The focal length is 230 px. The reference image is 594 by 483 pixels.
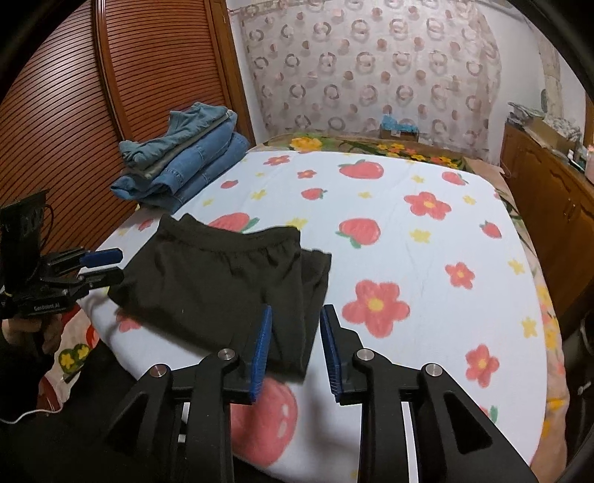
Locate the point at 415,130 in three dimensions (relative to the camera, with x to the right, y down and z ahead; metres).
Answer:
(0.963, -0.987, 1.493)

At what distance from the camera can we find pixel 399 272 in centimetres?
22.4

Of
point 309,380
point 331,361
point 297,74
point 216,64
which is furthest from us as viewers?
point 297,74

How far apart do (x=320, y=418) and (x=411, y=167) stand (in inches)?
16.57

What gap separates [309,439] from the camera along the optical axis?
0.127 metres

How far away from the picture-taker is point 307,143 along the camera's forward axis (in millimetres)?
1248

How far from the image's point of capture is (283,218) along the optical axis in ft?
1.031

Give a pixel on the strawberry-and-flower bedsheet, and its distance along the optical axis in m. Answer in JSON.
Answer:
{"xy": [408, 242], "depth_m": 0.251}

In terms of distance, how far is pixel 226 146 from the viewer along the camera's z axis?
0.454 meters

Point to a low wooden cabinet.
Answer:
[550,193]

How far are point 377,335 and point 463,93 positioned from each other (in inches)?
82.53

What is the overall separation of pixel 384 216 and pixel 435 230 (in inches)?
2.81

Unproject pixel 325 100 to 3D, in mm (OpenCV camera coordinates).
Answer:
(272, -1366, 1737)

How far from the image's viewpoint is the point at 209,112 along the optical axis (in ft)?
1.339

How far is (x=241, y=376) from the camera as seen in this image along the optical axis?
70mm

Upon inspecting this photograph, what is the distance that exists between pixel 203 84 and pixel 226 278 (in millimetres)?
1174

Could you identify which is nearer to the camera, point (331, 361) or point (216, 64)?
point (331, 361)

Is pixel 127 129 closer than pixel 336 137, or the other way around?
pixel 127 129

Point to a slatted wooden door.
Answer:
[74, 112]

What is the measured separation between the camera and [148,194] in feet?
1.192
